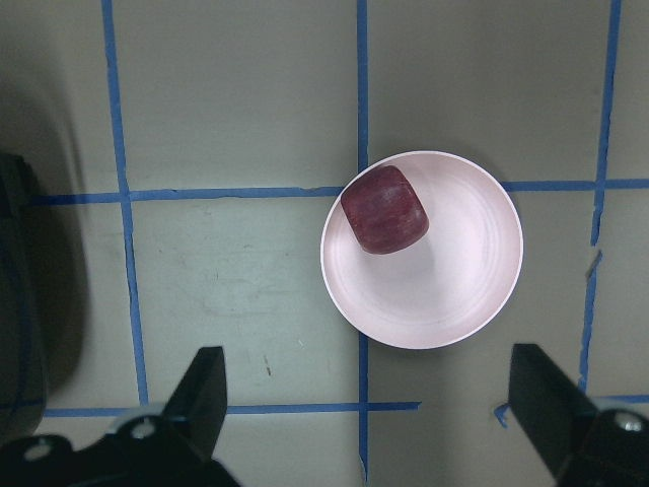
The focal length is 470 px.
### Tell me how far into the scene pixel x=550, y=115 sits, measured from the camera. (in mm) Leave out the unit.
461

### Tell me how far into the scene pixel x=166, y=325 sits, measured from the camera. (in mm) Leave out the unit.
499

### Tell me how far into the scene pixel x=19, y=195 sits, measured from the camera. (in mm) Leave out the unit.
440

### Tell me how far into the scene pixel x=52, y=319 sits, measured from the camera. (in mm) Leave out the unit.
496

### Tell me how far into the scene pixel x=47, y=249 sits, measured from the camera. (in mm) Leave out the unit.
481

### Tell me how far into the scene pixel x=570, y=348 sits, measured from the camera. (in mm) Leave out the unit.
507

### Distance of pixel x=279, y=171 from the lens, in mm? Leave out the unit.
469

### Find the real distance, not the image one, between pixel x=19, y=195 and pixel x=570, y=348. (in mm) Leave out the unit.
572

